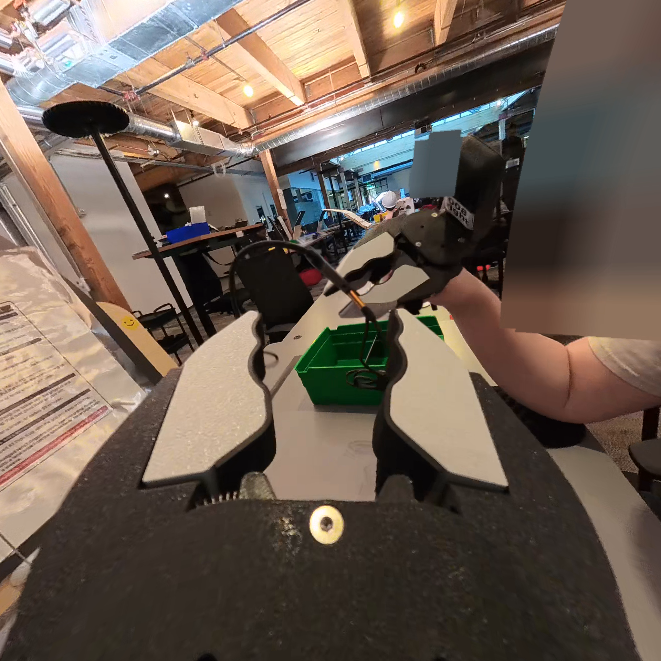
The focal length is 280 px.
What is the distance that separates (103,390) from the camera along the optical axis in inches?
14.98

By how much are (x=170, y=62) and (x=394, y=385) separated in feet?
18.048

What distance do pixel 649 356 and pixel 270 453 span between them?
436 millimetres

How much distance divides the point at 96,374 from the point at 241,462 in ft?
1.433

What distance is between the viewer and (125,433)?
0.226 feet

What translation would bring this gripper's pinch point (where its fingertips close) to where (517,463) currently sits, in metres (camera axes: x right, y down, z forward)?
(0.044, 0.039, -0.080)

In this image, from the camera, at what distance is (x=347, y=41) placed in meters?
4.271

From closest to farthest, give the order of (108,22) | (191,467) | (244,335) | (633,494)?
(191,467), (244,335), (633,494), (108,22)

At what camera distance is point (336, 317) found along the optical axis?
3.933 ft

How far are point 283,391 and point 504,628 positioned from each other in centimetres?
69.1

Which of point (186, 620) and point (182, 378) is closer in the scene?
point (186, 620)

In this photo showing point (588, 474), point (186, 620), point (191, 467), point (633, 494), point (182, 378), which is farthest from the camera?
point (588, 474)

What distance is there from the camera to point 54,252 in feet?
12.142

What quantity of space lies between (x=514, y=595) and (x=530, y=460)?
0.031 meters

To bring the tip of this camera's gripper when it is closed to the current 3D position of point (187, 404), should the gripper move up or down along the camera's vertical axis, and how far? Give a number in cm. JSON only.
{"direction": "down", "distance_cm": 2.9}

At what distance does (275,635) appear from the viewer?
3.8 cm

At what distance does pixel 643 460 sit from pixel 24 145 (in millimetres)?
3732

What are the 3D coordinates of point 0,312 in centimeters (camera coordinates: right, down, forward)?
(-39.0, -2.1, 32.7)

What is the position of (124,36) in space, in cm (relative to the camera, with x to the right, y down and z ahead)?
(-149.2, -213.2, 201.2)

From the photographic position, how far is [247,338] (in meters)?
0.104

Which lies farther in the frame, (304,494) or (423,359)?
(304,494)

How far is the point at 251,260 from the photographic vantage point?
1624mm

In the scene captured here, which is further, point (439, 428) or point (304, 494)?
point (304, 494)

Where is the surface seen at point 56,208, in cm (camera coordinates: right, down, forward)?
(-226.5, -100.8, 229.0)

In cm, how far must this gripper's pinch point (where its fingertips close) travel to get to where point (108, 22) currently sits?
325.4

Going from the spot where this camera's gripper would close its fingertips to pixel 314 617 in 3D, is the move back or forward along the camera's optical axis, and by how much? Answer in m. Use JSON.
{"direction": "back", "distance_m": 0.104}

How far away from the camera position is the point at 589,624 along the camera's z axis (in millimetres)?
42
